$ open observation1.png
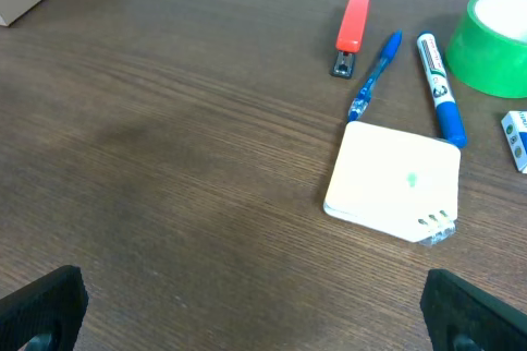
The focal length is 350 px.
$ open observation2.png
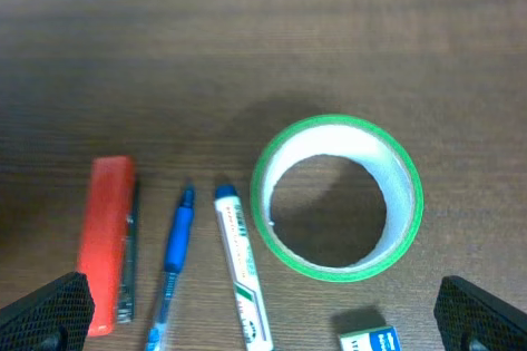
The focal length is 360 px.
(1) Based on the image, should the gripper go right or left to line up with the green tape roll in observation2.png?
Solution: right
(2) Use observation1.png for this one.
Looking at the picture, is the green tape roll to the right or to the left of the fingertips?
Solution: right
